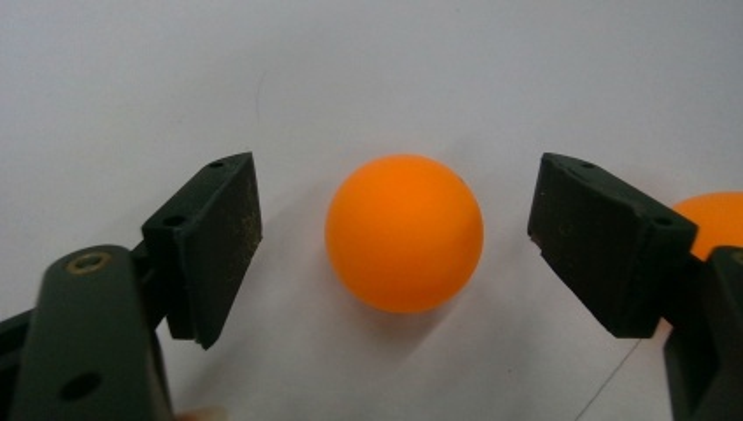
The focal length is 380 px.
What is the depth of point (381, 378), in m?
0.10
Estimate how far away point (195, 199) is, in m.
0.07
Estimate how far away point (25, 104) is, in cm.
12.2
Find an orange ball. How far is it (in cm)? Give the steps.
Location: (403, 223)
Endpoints: (326, 233), (482, 233)
Apparent span = 482 − 326 = 156 px
Real span ≈ 3.7 cm
Depth = focal length × real span ÷ apparent span = 380 × 3.7 ÷ 156 = 9.0 cm
